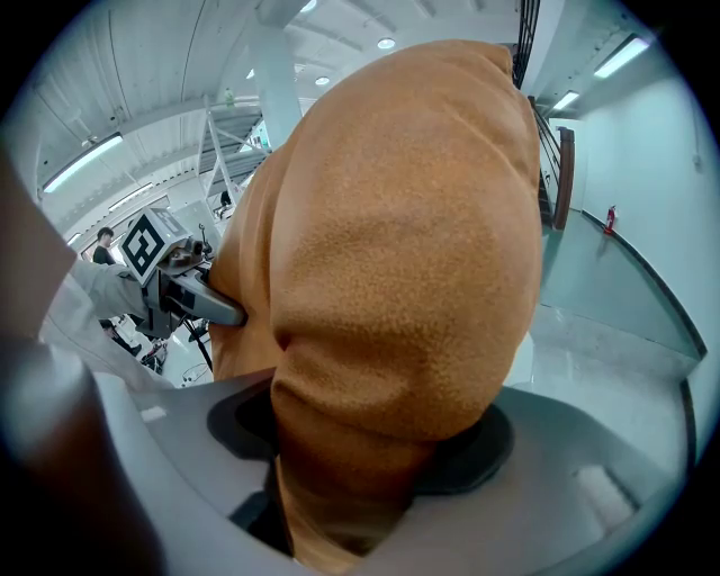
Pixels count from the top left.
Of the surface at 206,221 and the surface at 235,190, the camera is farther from the surface at 206,221.
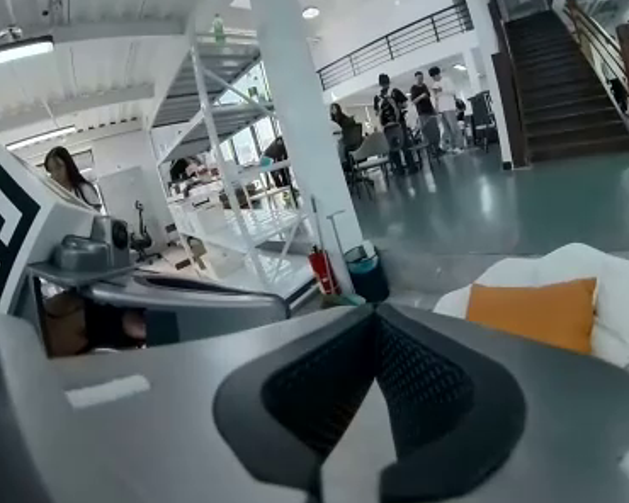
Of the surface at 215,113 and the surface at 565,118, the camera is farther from the surface at 565,118.
